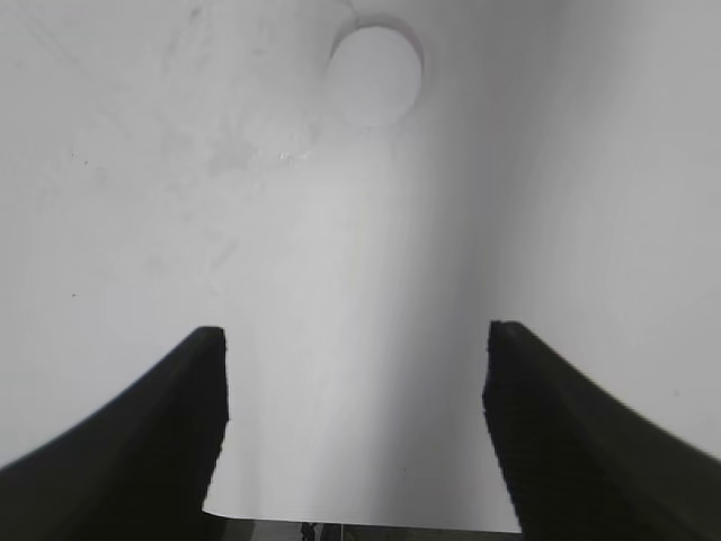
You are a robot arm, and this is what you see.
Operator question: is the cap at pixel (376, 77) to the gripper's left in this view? Nope.
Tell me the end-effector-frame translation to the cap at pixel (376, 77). 1.1 cm to the right, 4.3 cm up, 13.9 cm forward.
